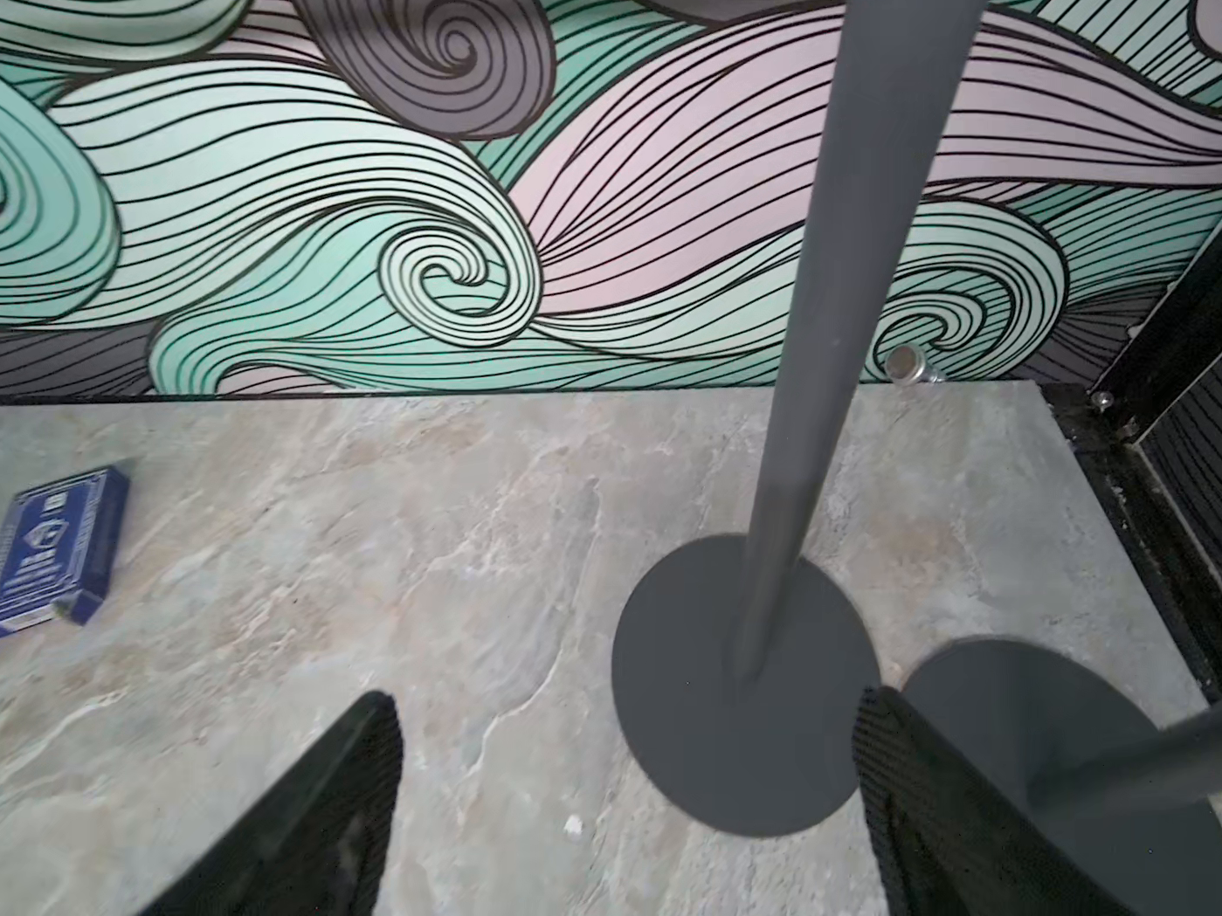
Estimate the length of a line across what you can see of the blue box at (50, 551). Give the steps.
Real size ≈ 7.7 cm
Endpoints: (0, 535), (110, 570)
Size in pixels = √((110 − 0)² + (570 − 535)²) = 115 px
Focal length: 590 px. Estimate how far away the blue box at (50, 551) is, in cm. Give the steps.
Depth = focal length × real size / size in pixels = 590 × 7.7 / 115 = 39.5 cm
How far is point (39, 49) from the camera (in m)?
0.32
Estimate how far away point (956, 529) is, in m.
0.37
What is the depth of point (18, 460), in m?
0.43
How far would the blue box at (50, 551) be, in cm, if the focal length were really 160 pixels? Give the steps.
Depth = focal length × real size / size in pixels = 160 × 7.7 / 115 = 10.7 cm
